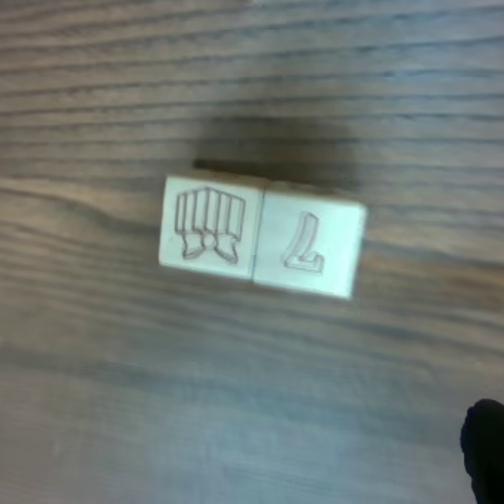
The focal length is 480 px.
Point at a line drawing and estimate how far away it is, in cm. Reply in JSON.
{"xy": [211, 209], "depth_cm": 14.7}
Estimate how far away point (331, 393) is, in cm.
18.6
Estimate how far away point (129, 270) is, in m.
0.189
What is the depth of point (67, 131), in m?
0.181
